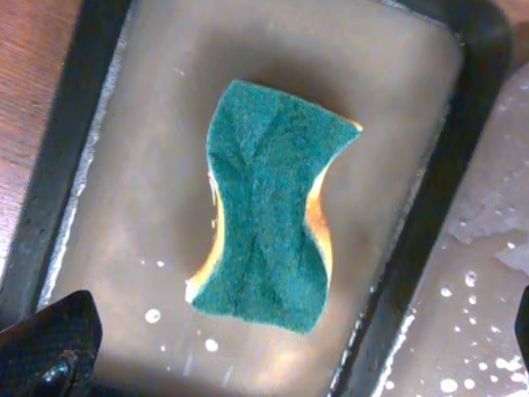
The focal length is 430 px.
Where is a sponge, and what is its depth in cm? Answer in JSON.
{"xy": [271, 208], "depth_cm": 20.9}
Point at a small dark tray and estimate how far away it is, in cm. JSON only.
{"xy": [63, 150], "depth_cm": 21.1}
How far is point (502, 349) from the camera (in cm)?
26.1
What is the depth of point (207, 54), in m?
0.23
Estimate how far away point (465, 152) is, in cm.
21.6
